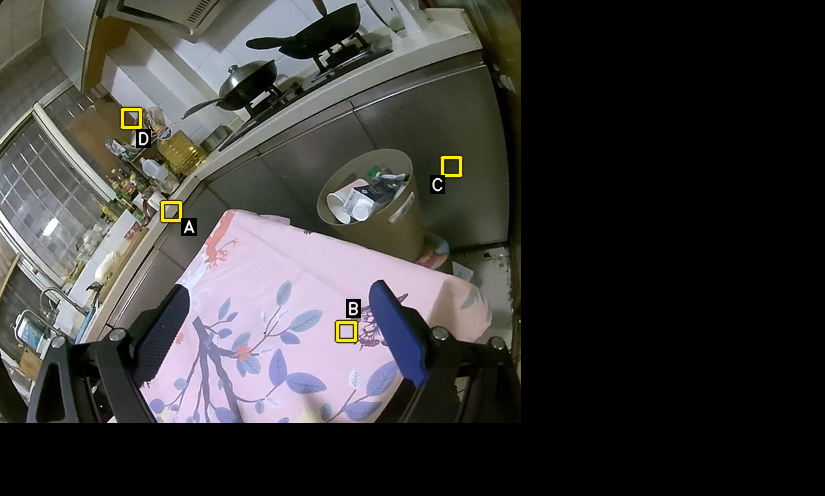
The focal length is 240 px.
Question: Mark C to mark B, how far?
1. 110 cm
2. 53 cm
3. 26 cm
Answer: 2

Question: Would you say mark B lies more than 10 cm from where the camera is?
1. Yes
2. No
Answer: 1

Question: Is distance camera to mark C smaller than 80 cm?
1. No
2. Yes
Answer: 2

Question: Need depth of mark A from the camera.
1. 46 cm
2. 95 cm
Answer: 2

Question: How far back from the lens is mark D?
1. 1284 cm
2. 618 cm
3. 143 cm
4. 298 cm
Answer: 3

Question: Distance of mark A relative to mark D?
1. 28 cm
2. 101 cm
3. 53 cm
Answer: 2

